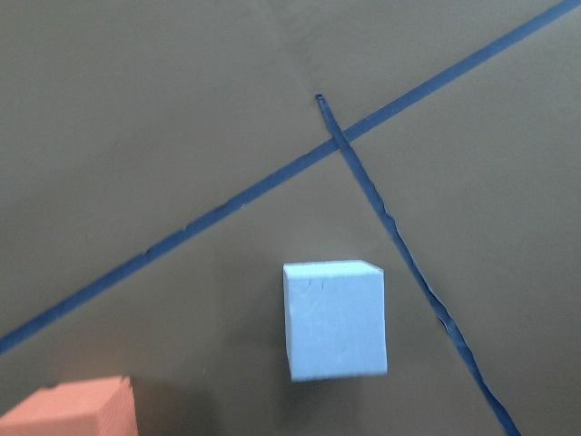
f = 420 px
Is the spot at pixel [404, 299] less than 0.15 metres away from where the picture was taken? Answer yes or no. No
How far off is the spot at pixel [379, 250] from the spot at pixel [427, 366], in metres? Roughly 0.09 metres
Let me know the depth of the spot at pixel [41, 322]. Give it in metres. Roughly 0.30 metres
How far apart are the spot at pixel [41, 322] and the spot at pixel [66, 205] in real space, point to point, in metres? Roughly 0.08 metres
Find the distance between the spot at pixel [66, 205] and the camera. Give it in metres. Roughly 0.30 metres
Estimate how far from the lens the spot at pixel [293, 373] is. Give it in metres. Roughly 0.25 metres
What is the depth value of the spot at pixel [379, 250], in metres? Roughly 0.31 metres
